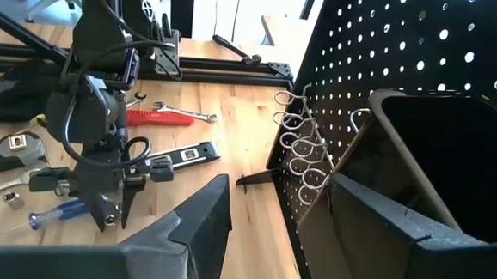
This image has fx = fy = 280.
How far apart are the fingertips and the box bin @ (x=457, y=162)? 128 millimeters
